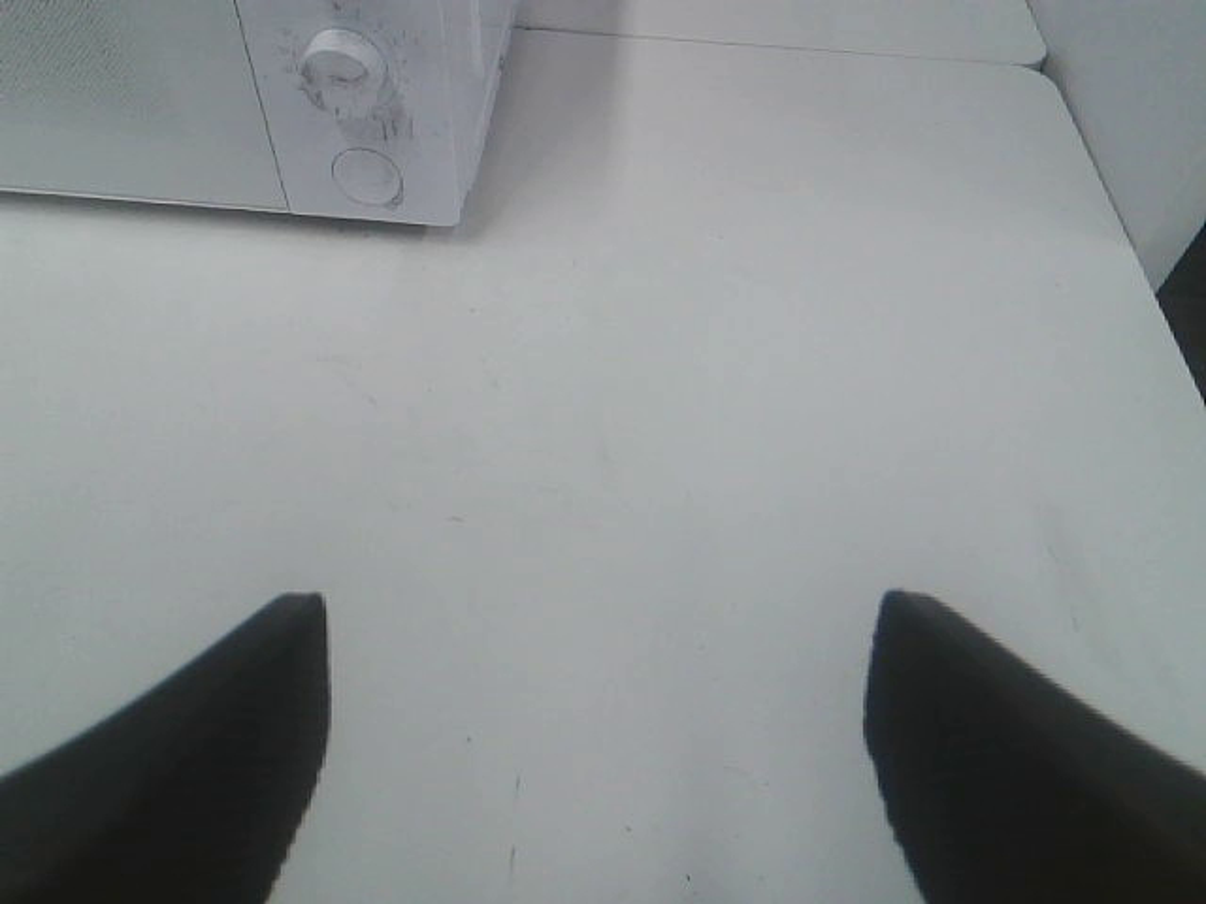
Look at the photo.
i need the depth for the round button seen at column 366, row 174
approximately 19.4 in
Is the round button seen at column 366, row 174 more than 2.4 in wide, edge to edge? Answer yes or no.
no
